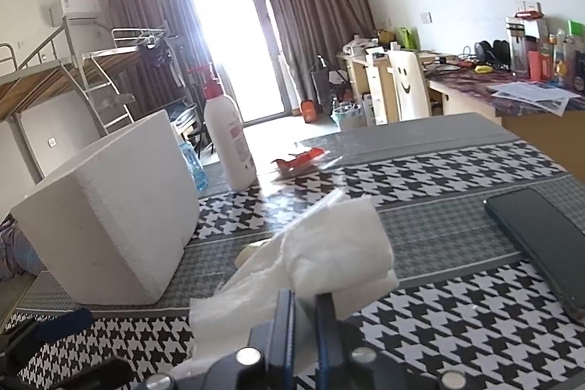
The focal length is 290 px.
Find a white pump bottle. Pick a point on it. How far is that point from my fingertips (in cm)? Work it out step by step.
Where the fingertips would meet: at (307, 304), depth ≈ 12.9 cm
White pump bottle: at (226, 136), depth ≈ 39.6 cm
Forward = object depth - fingertip depth = 39.6 - 12.9 = 26.7 cm
Right of the fingertips ≈ -11.2 cm
Down from the fingertips ≈ -16.0 cm
Straight-line distance = √(forward² + right² + down²) = √(26.7² + (-11.2)² + (-16.0)²) = 33.1 cm
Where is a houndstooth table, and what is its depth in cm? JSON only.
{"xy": [447, 319], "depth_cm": 18.7}
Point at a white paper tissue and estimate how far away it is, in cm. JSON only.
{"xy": [327, 251], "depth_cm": 12.6}
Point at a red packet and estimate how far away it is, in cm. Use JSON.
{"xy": [299, 162], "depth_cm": 42.7}
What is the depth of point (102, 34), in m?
2.656
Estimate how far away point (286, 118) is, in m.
3.754
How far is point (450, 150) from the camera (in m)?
0.399
